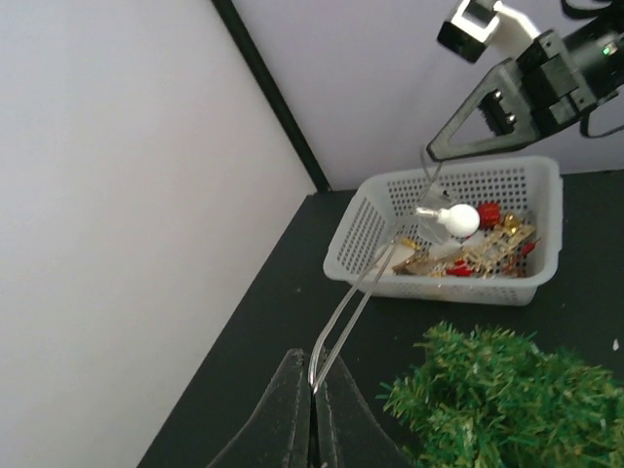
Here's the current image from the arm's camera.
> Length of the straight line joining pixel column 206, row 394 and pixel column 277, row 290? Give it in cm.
24.8
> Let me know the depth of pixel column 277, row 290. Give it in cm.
83.0
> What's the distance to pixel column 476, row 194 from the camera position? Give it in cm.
69.4
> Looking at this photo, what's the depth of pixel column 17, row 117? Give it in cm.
52.1
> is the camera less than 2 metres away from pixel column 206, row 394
yep
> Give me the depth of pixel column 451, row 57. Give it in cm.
69.0
